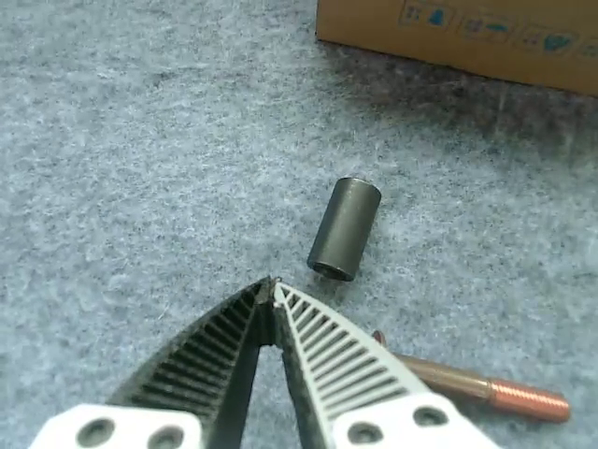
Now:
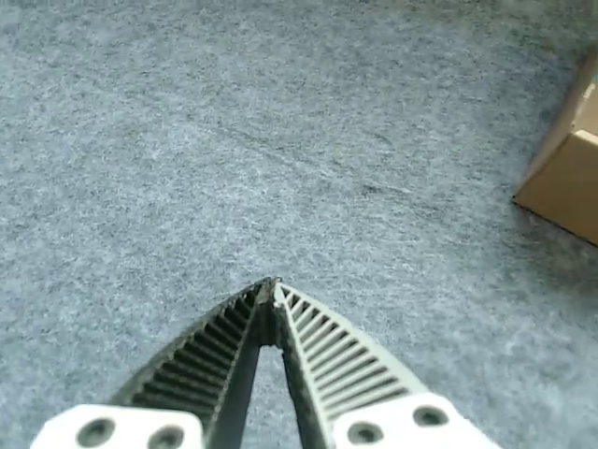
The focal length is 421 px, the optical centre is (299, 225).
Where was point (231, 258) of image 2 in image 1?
[23, 209]
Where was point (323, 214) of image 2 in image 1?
[116, 123]
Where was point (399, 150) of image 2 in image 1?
[182, 20]
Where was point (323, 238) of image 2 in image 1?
[123, 149]
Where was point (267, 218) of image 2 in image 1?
[53, 149]
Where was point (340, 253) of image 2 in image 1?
[146, 158]
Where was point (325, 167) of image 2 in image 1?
[103, 69]
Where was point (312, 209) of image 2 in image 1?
[101, 121]
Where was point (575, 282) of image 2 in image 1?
[395, 104]
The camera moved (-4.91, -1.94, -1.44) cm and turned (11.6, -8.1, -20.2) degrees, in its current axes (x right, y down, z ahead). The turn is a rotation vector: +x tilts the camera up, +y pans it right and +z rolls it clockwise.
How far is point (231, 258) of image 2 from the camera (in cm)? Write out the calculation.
Match in image 1: (23, 209)
Lens distortion: small
Without the rotation = (23, 209) rotated by (-11.6, 8.1, 20.2) degrees = (108, 214)
Shift in x = 108 - 231 = -123 px
Pixels from centre = 108 - 299 = -191 px
Depth = (focal length * move right - pixels from centre * move ahead) / shift = (421 * (-4.91) - (-191) * (-1.44)) / (-123) = (-2067.11 - 275.04) / (-123) = -2342.15 / (-123) = 19.0 cm
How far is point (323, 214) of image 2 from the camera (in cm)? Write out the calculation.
Match in image 1: (116, 123)
Lens distortion: small
Without the rotation = (116, 123) rotated by (-11.6, 8.1, 20.2) degrees = (215, 169)
Shift in x = 215 - 323 = -108 px
Pixels from centre = 215 - 299 = -84 px
Depth = (focal length * move right - pixels from centre * move ahead) / shift = (421 * (-4.91) - (-84) * (-1.44)) / (-108) = (-2067.11 - 120.96) / (-108) = -2188.07 / (-108) = 20.3 cm
